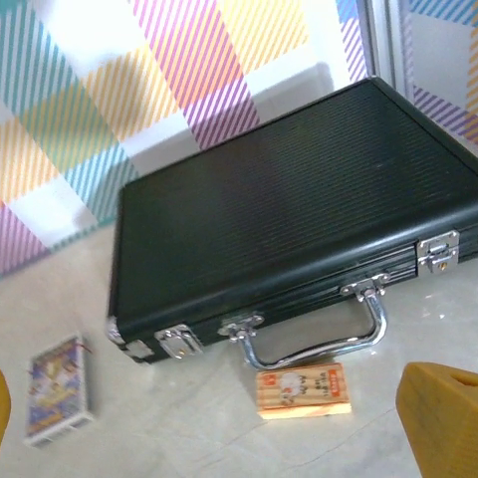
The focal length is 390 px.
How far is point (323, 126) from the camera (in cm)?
35.8
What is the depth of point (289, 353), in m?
0.294
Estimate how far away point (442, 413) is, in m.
0.078
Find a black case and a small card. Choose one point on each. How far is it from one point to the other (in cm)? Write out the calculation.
Black case: pixel (270, 228), depth ≈ 30.0 cm
Small card: pixel (312, 390), depth ≈ 25.7 cm
Difference across the image ≈ 11.0 cm
Depth difference = 30.0 - 25.7 = 4.3 cm
Straight-line distance = √(difference across the image² + depth difference²) = √(11.0² + 4.3²) = 11.8 cm
